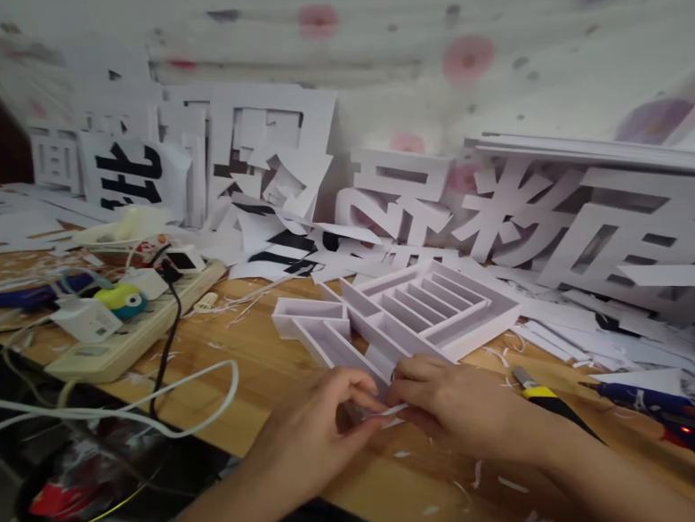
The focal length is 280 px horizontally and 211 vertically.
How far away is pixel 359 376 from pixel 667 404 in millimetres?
279

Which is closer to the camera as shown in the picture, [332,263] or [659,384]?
[659,384]

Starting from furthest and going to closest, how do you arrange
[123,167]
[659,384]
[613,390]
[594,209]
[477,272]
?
1. [123,167]
2. [477,272]
3. [594,209]
4. [659,384]
5. [613,390]

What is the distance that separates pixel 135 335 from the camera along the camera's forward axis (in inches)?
14.56

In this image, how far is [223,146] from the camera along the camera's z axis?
2.324 ft

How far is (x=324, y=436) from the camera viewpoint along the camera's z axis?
6.94 inches

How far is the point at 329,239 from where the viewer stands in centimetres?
67.6

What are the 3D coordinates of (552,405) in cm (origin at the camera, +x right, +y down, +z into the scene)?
(21.5, 20.1, 25.1)

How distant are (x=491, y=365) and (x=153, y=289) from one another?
47.4cm

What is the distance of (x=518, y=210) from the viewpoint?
1.586 feet

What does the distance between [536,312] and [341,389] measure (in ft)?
1.212

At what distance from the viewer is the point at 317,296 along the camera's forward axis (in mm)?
483

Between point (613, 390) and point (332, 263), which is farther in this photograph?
point (332, 263)

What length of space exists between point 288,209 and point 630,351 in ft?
2.093

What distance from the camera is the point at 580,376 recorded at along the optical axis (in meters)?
0.294

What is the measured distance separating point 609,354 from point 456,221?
0.420 meters

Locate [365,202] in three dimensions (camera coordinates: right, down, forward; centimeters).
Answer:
(4.3, -16.4, 62.6)

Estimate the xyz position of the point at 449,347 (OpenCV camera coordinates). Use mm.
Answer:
(115, 129, 293)

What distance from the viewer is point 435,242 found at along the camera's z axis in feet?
2.220

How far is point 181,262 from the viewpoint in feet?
1.652

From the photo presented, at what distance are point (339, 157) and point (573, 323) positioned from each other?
59.3 centimetres

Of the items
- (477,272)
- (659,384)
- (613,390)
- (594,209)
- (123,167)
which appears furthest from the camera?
(123,167)

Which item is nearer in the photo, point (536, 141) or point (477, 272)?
point (536, 141)
